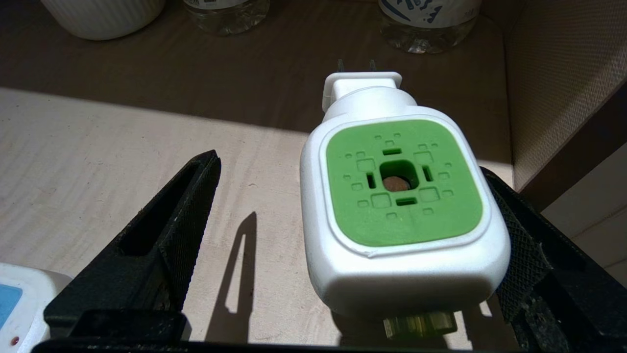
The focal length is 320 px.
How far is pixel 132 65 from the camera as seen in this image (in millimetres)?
241

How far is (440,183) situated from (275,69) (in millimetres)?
172

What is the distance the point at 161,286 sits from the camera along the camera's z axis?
0.075m

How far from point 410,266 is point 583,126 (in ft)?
0.329

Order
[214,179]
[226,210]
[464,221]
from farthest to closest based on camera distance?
[226,210] > [214,179] > [464,221]

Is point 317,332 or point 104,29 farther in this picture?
point 104,29

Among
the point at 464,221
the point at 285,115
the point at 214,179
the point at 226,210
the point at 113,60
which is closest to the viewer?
the point at 464,221

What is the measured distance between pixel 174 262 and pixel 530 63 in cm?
19.9

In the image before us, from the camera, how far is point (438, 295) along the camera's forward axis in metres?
0.071

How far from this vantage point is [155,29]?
0.880ft

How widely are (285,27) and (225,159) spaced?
13.2cm

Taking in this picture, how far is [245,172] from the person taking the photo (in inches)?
6.79

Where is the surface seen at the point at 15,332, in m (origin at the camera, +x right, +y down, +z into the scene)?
(-0.115, 0.059, 0.120)

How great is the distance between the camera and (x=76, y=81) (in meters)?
0.237

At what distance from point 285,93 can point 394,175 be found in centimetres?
13.8

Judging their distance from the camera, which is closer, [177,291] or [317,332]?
[177,291]

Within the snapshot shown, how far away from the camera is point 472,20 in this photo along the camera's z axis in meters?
0.210

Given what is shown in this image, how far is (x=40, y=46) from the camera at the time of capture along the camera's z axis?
27.0 cm

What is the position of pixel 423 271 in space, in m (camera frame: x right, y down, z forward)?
(0.024, 0.021, 0.069)

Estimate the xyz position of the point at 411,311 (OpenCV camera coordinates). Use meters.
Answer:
(0.023, 0.032, 0.076)

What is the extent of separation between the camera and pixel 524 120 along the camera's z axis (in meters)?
0.167

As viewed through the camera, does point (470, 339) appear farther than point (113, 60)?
No

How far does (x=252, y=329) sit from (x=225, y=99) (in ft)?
0.467
